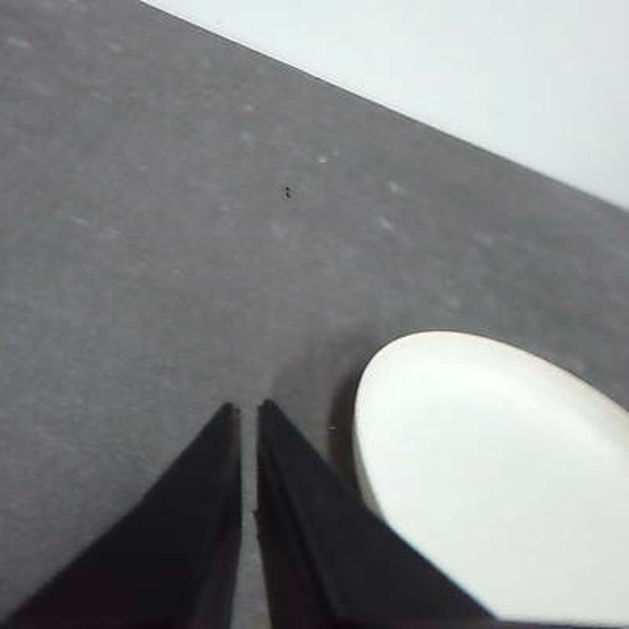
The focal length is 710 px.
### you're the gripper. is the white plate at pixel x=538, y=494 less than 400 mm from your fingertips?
yep

